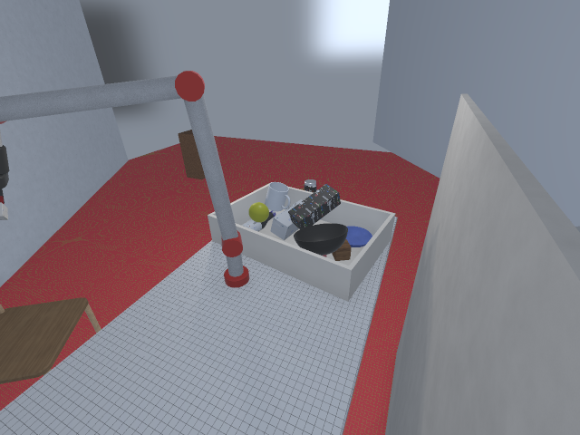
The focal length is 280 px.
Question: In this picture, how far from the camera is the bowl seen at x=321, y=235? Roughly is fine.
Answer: It's about 41 inches away.

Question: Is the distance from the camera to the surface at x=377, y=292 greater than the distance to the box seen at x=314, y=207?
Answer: no

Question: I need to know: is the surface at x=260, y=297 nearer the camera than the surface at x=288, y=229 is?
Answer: yes

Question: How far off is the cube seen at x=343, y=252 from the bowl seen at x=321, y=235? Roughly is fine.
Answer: Roughly 4 inches.

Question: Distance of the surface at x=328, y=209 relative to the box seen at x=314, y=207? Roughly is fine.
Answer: About 3 inches, straight-line.

